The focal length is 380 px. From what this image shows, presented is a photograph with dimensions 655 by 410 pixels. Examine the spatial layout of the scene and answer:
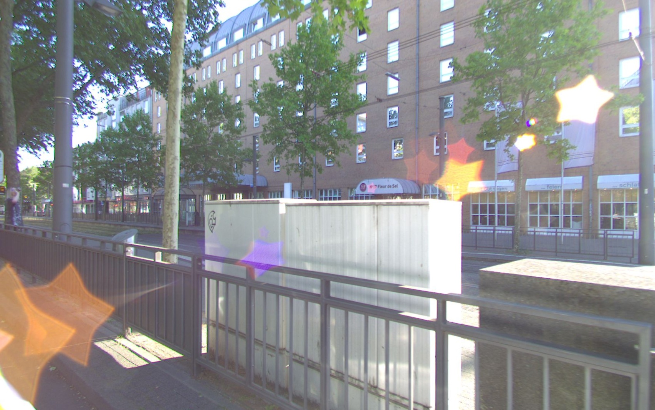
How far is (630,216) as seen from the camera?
75.1 ft

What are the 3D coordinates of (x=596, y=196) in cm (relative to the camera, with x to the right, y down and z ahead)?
(1621, -48, 2375)

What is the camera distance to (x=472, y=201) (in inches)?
1137

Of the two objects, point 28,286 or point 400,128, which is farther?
point 400,128

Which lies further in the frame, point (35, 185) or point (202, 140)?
point (35, 185)

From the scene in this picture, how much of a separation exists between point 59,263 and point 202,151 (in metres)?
23.1

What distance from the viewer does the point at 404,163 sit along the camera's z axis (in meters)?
32.4

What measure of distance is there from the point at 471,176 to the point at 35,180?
72.8 meters

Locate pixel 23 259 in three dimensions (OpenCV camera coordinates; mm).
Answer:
(-5874, 1031, 7200)

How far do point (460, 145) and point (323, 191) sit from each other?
14.4m

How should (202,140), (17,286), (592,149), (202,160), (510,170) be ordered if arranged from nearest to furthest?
(17,286) → (592,149) → (510,170) → (202,140) → (202,160)

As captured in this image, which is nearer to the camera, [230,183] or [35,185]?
[230,183]

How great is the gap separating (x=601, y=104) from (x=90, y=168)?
2264 inches

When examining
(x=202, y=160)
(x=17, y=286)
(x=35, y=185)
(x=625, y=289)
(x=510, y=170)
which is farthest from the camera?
(x=35, y=185)

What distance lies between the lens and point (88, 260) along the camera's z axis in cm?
471

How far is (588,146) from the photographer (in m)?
19.9

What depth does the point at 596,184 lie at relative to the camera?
23.7m

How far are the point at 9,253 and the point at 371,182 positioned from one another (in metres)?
25.4

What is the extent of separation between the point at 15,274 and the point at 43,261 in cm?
232

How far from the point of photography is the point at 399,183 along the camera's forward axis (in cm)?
2953

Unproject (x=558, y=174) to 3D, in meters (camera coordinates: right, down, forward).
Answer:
(14.72, -1.90, 25.05)

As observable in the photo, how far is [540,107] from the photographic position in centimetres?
1238

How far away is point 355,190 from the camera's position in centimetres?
3627
